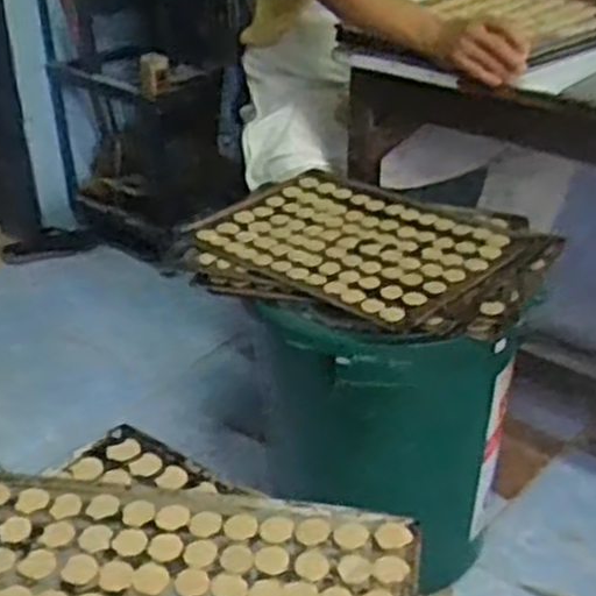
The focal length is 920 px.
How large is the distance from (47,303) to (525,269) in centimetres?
152.4

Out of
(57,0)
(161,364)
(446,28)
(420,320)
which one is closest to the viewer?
(420,320)

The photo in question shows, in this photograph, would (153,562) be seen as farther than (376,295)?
No

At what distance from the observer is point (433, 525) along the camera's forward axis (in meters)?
1.452

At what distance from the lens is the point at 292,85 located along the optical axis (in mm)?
1750

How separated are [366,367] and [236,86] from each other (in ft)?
3.194

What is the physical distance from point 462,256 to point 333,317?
22.0 cm

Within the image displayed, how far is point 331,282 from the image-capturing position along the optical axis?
1.301 meters

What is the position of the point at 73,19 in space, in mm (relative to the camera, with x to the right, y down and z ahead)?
(-574, -713, 2366)

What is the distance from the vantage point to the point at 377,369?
1268mm

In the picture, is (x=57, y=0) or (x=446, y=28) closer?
(x=446, y=28)

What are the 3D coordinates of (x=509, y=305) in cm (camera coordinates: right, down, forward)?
(28.9, 1.1, 126.7)

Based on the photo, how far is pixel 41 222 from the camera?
8.790ft

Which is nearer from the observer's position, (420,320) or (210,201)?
(420,320)

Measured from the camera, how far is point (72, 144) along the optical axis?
2.615 m

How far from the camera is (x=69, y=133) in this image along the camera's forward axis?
260.6cm

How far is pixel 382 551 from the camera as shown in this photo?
838mm

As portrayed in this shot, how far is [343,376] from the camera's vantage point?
128.6 cm

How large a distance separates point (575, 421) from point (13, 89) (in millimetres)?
1696

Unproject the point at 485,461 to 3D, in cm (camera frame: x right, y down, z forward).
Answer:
(30.4, 26.5, 148.7)

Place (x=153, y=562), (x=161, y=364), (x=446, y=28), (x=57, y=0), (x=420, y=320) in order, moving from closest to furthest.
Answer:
(x=153, y=562)
(x=420, y=320)
(x=446, y=28)
(x=161, y=364)
(x=57, y=0)

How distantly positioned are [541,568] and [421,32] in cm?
96.5

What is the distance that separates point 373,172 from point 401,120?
13.0 cm
